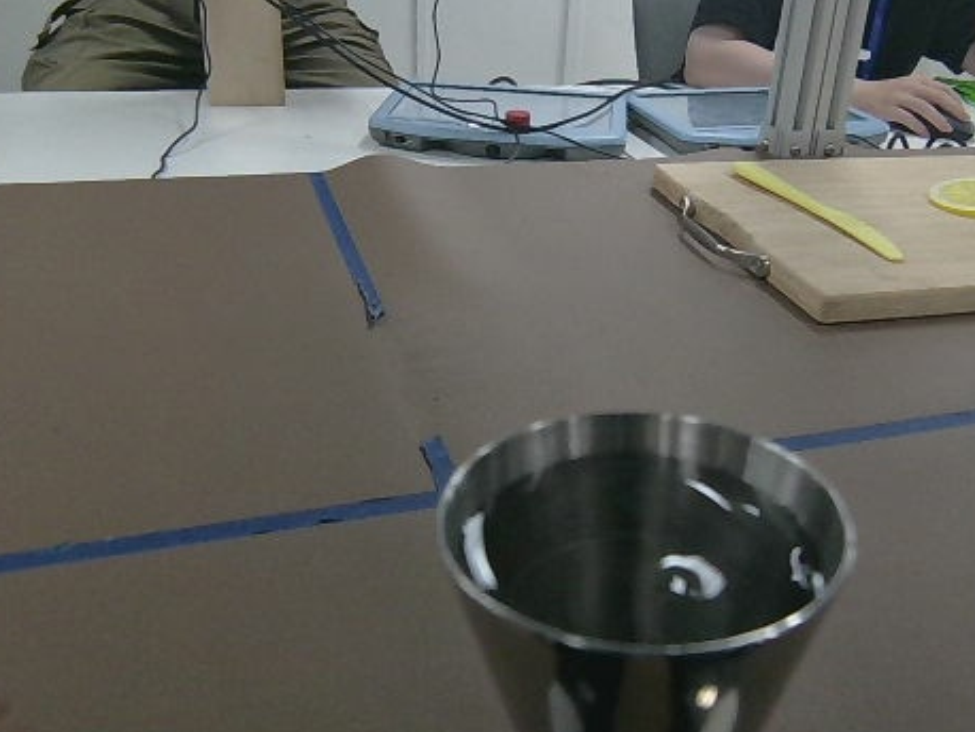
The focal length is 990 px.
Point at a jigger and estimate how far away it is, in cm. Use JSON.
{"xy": [648, 564], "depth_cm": 13.0}
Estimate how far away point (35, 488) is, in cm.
36.5
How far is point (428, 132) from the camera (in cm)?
111.2
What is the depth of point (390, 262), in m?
0.577
